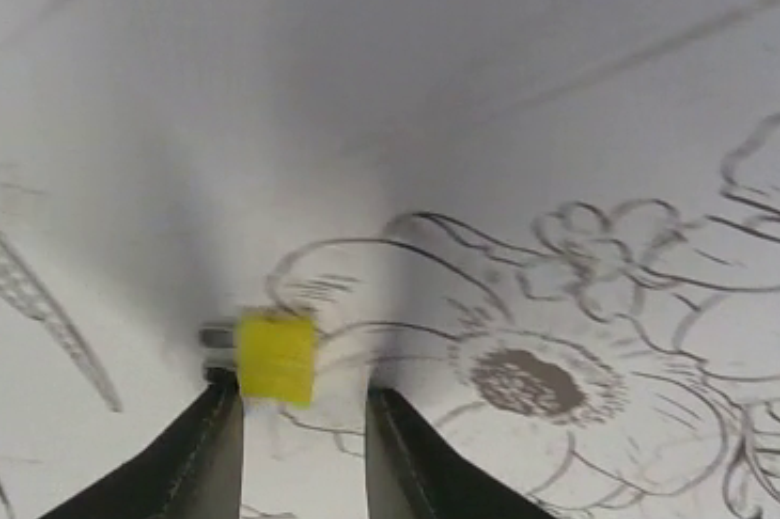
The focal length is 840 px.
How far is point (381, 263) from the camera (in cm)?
12.5
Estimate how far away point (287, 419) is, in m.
0.156
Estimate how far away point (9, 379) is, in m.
0.149
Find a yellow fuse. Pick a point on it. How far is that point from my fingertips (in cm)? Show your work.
Where the fingertips would meet: pixel (275, 402), depth ≈ 15.0 cm
Yellow fuse: pixel (274, 340), depth ≈ 13.7 cm
Ahead = object depth - fingertip depth = 13.7 - 15.0 = -1.3 cm
Right of the fingertips ≈ 0.0 cm
Down from the fingertips ≈ -1.2 cm
Total distance = √(ahead² + right² + down²) = √((-1.3)² + 0.0² + (-1.2)²) = 1.8 cm
